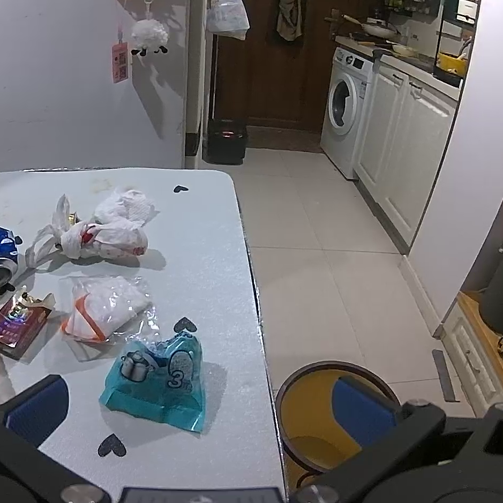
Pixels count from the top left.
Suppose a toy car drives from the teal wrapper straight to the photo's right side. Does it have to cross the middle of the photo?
yes
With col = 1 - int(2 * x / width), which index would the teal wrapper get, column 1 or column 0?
column 1
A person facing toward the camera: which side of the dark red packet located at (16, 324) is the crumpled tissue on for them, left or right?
left
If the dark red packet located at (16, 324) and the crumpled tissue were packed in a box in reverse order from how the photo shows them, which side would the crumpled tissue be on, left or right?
left
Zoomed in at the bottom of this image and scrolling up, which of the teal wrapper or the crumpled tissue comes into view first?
the teal wrapper
